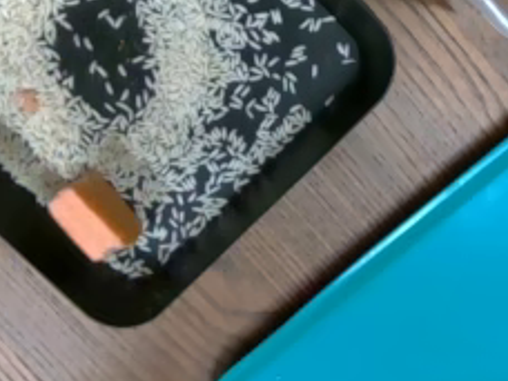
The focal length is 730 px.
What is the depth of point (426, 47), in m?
0.352
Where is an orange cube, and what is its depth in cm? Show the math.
Pixel: (94, 219)
Opposite edges: (69, 185), (122, 249)
Size in pixels = √((122 - 69)² + (249 - 185)²) = 83 px
True size ≈ 3.7 cm
Distance from the camera = focal length × true size / size in pixels = 730 × 3.7 / 83 = 32.5 cm
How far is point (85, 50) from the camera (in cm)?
34.6
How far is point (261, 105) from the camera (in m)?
0.353
